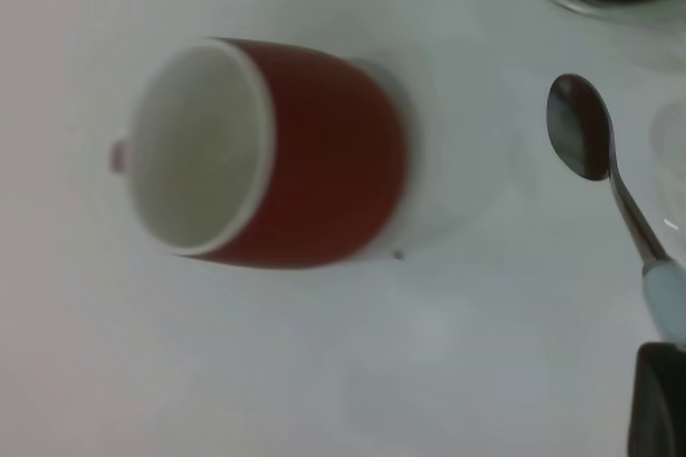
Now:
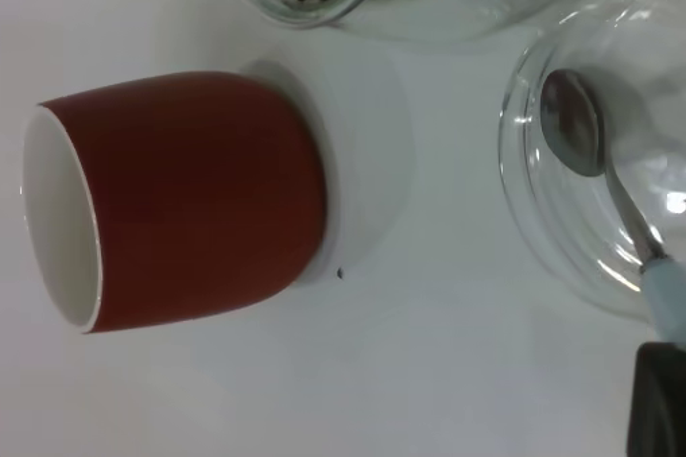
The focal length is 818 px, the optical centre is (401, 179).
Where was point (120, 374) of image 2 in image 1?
[34, 350]
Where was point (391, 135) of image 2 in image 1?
[495, 136]
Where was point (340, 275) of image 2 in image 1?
[398, 256]
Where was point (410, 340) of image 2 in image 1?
[470, 316]
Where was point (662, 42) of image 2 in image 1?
out of view
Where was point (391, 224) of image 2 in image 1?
[474, 212]
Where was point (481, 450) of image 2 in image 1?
[531, 416]
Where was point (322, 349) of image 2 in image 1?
[355, 324]
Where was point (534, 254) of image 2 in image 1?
[629, 245]
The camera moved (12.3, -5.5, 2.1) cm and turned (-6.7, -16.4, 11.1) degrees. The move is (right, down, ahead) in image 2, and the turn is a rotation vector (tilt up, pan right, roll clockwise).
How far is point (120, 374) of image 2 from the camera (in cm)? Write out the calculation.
Same point in image 1: (34, 350)
Lens distortion: small
Corrected for the turn = (34, 350) rotated by (6.7, 16.4, -11.1) degrees = (319, 283)
Parallax in x = 319 − 120 = 199 px
Pixels from centre = 319 − 401 = -82 px
Depth = (focal length × move right − pixels from centre × move ahead) ÷ parallax = (818 × 12.3 − (-82) × 2.1) ÷ 199 = (10061.4 − (-172.2)) ÷ 199 = 10233.6 ÷ 199 = 51.4 cm
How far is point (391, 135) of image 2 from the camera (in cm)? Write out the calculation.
Same point in image 1: (495, 136)
Lens distortion: small
Corrected for the turn = (495, 136) rotated by (6.7, 16.4, -11.1) degrees = (728, -11)
Parallax in x = 728 − 391 = 337 px
Pixels from centre = 728 − 401 = 327 px
Depth = (focal length × move right − pixels from centre × move ahead) ÷ parallax = (818 × 12.3 − 327 × 2.1) ÷ 337 = (10061.4 − 686.7) ÷ 337 = 9374.7 ÷ 337 = 27.8 cm
